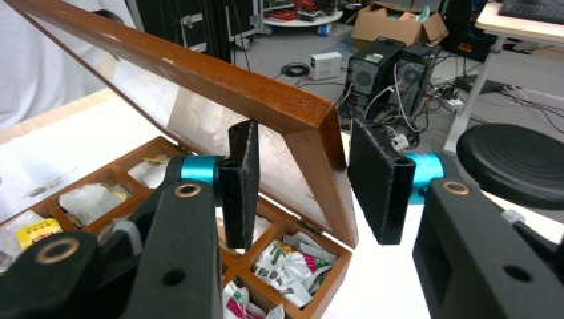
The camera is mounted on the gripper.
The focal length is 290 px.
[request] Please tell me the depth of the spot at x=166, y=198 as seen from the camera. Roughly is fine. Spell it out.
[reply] seven centimetres
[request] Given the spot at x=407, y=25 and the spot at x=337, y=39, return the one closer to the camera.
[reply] the spot at x=407, y=25
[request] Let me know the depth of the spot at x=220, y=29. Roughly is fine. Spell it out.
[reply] one hundred twenty-seven centimetres
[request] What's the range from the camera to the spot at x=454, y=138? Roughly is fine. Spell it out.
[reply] one hundred forty-three centimetres
